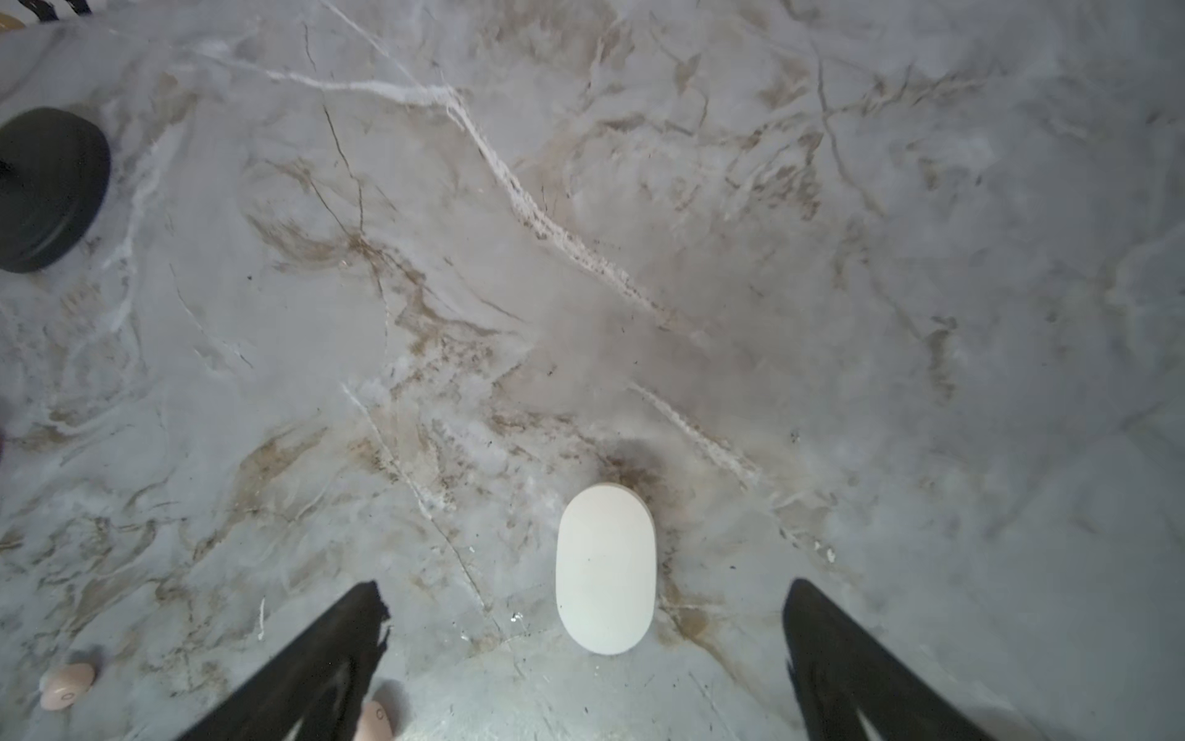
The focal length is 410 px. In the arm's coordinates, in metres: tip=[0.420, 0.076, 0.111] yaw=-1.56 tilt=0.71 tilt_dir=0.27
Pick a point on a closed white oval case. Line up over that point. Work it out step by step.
Closed white oval case: at (607, 572)
Where the gripper would land: (620, 541)
Error right in the picture ≈ -0.005 m
Error up in the picture ≈ -0.011 m
Picture right, in the arm's axes = (cos(yaw), sin(yaw)) = (cos(-1.56), sin(-1.56)) = (0.011, -1.000)
Picture up, in the arm's axes = (-sin(yaw), cos(yaw)) = (1.000, 0.011)
Move = error right × picture right + error up × picture up = -0.005 × (0.011, -1.000) + (-0.011) × (1.000, 0.011) = (-0.011, 0.005) m
Goal = tip + move = (0.420, 0.076) + (-0.011, 0.005) = (0.409, 0.081) m
Distance to move = √((-0.011)² + 0.005²) = 0.012 m
Already lined up (within 0.02 m)? 0.012 < 0.02, so yes
